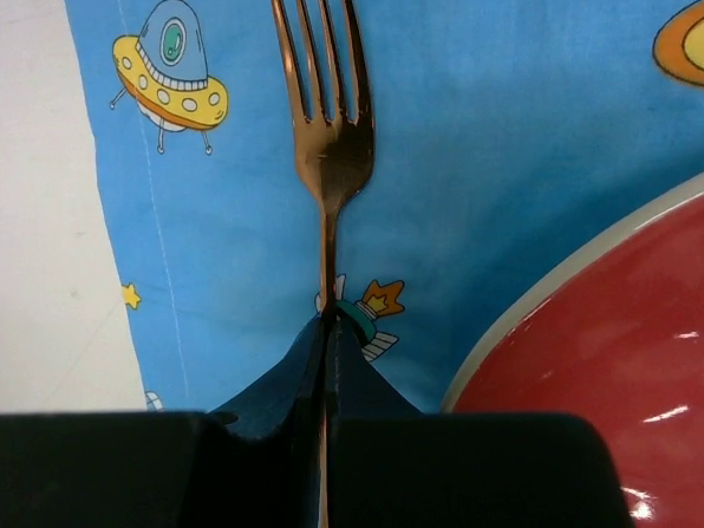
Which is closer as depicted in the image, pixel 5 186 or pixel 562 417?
pixel 562 417

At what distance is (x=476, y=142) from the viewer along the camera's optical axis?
112mm

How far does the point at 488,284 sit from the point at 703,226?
49mm

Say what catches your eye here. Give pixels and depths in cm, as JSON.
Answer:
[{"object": "copper-coloured metal fork", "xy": [327, 148], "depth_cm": 12.9}]

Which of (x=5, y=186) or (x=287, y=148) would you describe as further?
(x=5, y=186)

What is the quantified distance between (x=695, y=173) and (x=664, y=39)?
0.027 m

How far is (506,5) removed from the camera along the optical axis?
101 millimetres

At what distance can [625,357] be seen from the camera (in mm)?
102

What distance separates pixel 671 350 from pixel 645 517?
0.149 ft

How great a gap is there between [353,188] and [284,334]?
0.196ft

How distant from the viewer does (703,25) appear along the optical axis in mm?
87

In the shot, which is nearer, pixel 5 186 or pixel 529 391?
pixel 529 391

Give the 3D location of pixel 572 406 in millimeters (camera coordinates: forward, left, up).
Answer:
(109, -52, -34)

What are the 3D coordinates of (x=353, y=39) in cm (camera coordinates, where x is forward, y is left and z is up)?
(11.9, 0.0, 5.7)

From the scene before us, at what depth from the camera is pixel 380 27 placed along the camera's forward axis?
0.377ft

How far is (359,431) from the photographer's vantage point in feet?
0.107

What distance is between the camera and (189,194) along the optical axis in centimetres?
16.2

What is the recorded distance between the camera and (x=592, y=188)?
4.07 inches
